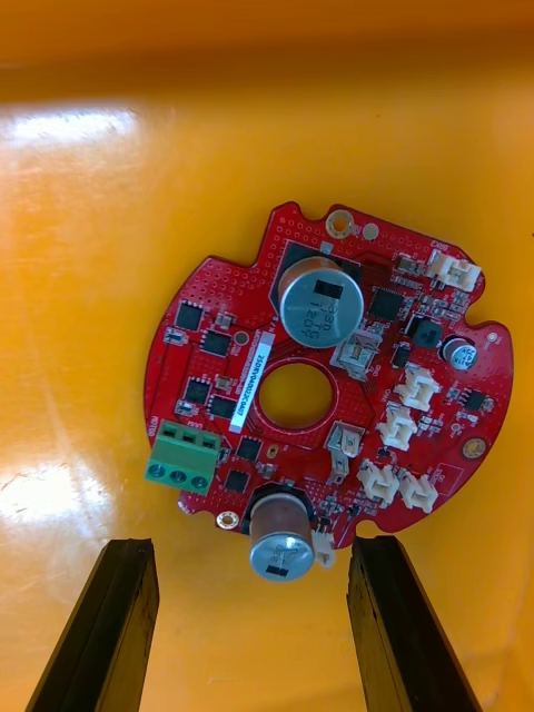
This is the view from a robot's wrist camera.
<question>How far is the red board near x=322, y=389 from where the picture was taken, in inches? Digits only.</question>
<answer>4.5</answer>
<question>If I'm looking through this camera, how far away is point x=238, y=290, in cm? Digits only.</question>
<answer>10.1</answer>
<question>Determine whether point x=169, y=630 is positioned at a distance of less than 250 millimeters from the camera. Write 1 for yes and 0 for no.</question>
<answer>1</answer>
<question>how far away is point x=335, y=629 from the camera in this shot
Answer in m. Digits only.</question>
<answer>0.160</answer>
